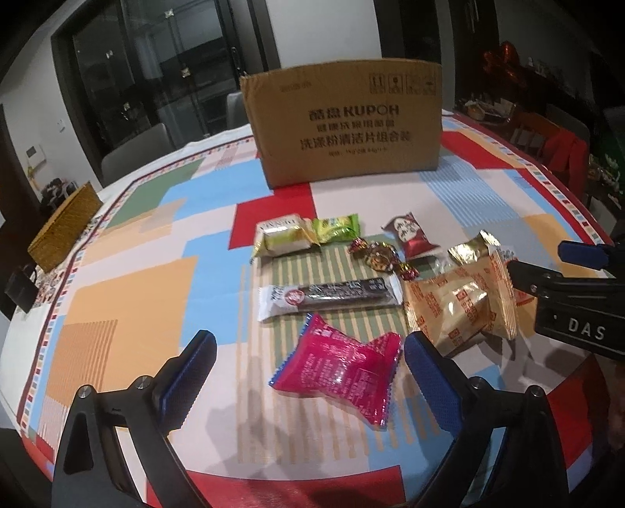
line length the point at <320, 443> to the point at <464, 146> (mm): 481
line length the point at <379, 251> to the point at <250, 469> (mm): 182
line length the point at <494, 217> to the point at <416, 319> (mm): 176
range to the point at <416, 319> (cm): 14.5
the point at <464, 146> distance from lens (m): 0.336
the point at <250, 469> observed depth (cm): 10.3
